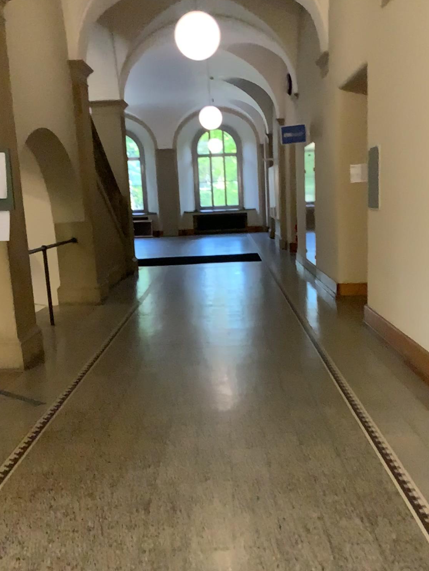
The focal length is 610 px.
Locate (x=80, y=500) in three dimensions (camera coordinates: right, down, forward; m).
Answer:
(-0.65, 1.06, 2.99)

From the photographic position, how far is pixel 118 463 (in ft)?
11.1

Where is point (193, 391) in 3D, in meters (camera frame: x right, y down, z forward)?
(-0.16, 0.79, 4.54)

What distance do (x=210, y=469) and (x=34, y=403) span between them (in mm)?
1721

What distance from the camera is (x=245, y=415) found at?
405 centimetres

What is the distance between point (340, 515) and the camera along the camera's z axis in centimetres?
273

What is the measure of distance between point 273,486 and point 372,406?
129 cm

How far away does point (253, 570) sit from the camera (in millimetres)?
2354

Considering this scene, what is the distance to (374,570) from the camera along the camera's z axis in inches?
91.1

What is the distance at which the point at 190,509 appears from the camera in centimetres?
286

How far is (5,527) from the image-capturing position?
2.78m

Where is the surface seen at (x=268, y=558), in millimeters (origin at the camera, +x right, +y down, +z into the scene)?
(216, 1096, 2424)

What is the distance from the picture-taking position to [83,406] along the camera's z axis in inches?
170

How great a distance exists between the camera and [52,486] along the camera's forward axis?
10.3 feet

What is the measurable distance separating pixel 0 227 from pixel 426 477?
317 cm
